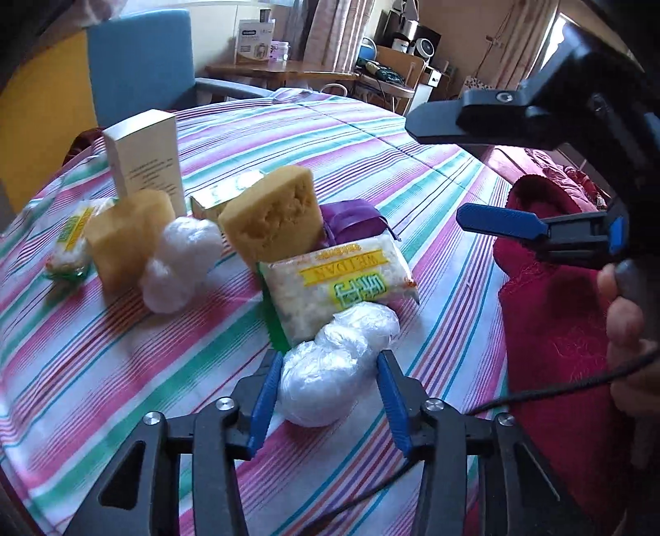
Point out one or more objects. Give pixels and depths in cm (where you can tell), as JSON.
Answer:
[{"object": "purple pouch", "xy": [355, 221], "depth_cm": 19.3}, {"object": "small snack packet", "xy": [72, 239]}, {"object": "green box", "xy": [219, 196], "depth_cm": 18.0}, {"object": "dark red cloth", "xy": [557, 330]}, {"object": "yellow sponge block", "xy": [272, 219], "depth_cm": 16.2}, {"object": "striped tabletop", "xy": [103, 371]}]

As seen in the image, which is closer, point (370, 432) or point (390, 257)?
point (370, 432)

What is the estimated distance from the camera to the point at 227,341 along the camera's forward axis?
14.7cm

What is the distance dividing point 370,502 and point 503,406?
127 mm

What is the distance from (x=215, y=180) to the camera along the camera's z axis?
240 millimetres

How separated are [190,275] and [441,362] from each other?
7.17 inches

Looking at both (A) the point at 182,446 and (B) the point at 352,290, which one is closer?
(A) the point at 182,446

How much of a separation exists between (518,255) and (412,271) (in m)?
0.105

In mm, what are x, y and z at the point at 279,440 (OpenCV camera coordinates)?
(-26, 83, 118)

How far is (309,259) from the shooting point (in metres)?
0.158

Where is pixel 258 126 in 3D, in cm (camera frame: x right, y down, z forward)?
(-11.2, -26.0, 33.6)

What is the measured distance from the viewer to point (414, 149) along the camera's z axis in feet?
1.312

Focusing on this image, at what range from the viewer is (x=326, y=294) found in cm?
14.8

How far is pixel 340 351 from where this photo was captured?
0.115 meters

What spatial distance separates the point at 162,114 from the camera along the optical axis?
0.430 feet

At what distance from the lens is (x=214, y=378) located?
13.1 cm

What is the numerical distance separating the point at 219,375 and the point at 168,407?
0.039m
